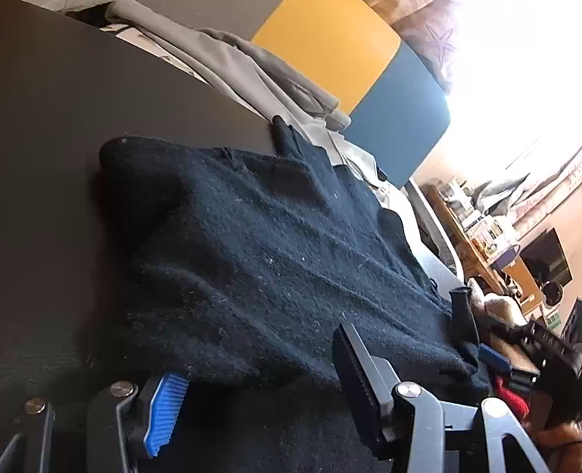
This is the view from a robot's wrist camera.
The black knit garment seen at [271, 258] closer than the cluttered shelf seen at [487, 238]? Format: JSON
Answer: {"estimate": true}
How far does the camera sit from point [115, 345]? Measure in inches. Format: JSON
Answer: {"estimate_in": 3.5}
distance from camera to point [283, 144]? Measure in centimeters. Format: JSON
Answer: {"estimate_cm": 33.3}
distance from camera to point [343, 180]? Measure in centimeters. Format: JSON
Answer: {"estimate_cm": 38.3}
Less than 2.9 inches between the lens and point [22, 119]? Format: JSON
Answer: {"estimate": false}
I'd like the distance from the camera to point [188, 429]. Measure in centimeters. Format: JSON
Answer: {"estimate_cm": 9.2}
